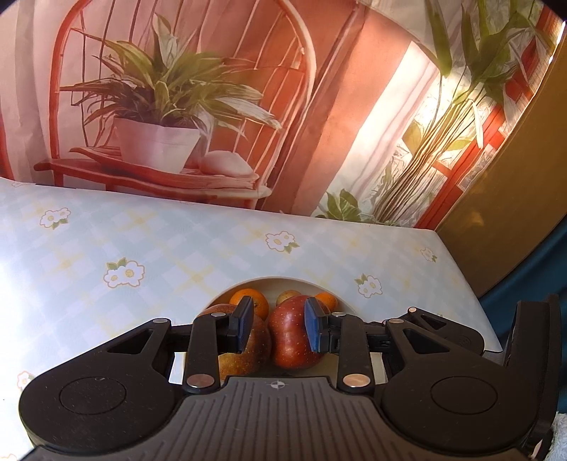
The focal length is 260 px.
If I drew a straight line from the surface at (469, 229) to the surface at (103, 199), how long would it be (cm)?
82.9cm
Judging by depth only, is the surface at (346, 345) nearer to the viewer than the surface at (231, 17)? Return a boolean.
true
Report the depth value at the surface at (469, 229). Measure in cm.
60.3cm
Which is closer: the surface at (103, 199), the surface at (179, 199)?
the surface at (103, 199)
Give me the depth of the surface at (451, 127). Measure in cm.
41.1cm
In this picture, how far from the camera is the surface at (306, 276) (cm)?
32.5cm
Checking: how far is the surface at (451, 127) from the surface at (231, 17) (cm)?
44.0cm
